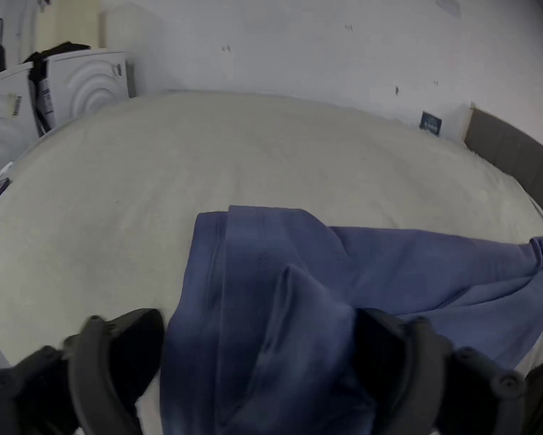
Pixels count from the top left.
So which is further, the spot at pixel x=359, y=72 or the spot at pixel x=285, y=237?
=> The spot at pixel x=359, y=72, by depth.
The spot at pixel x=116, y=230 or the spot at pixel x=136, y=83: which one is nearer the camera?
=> The spot at pixel x=116, y=230 is the nearer one.
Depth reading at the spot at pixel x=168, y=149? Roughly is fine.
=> Looks like 9 inches.
